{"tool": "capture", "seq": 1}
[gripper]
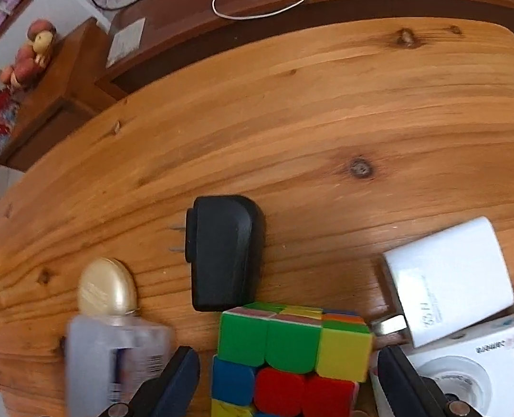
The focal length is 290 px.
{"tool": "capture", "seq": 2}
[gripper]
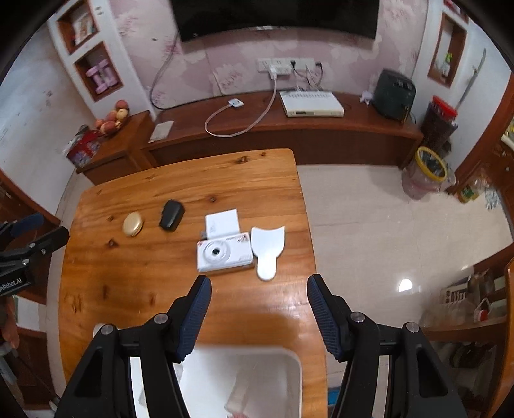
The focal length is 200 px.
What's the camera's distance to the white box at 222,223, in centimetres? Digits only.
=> 30.9
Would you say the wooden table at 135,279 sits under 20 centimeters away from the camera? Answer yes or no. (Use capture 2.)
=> No
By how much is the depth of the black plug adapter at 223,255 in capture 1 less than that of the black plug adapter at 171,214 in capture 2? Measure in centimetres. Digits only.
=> 19.6
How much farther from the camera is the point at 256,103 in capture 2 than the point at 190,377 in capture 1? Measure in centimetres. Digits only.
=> 85.1
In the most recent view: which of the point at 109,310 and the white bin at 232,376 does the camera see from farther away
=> point at 109,310
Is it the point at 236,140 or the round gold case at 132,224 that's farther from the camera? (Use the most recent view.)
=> point at 236,140
